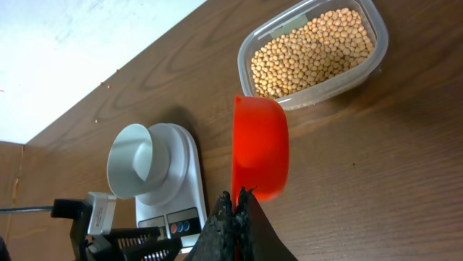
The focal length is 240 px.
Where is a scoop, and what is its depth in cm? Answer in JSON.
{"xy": [260, 141], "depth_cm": 11.2}
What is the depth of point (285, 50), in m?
0.298
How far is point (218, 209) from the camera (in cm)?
8.4
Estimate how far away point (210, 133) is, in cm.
40.2
